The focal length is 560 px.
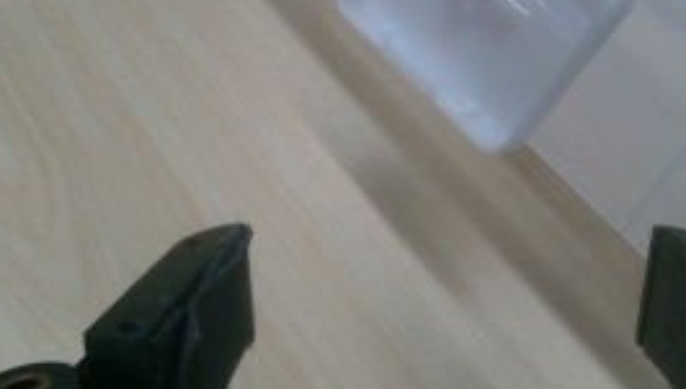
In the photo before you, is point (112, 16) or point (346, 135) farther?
point (112, 16)

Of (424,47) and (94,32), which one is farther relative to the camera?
(94,32)

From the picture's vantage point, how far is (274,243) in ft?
0.608

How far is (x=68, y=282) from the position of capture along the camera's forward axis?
0.608ft

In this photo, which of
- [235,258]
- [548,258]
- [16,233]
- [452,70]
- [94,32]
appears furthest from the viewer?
[94,32]

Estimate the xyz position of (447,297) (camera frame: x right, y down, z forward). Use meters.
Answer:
(0.033, 0.032, 0.172)

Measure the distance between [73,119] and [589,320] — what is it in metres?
0.192

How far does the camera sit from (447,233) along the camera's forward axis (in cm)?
18.2

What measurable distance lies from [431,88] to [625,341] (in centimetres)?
9.7

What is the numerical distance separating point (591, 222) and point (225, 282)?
0.137m

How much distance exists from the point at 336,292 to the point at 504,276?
0.175 ft

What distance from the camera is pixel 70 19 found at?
236mm

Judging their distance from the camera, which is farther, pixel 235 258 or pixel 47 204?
pixel 47 204

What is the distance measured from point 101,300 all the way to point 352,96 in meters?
0.109

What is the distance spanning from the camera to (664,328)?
0.290ft

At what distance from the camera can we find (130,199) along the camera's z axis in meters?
0.197

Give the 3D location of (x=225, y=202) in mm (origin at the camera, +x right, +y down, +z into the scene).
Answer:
(-39, 3, 193)

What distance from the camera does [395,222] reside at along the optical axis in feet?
0.606

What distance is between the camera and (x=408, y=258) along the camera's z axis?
0.179 meters

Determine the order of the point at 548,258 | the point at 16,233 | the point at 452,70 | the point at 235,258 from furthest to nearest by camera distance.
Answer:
the point at 16,233 → the point at 548,258 → the point at 452,70 → the point at 235,258

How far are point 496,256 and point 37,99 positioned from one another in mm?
177

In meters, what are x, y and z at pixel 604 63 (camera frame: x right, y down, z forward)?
(0.099, -0.050, 0.206)

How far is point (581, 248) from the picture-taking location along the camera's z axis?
0.575ft
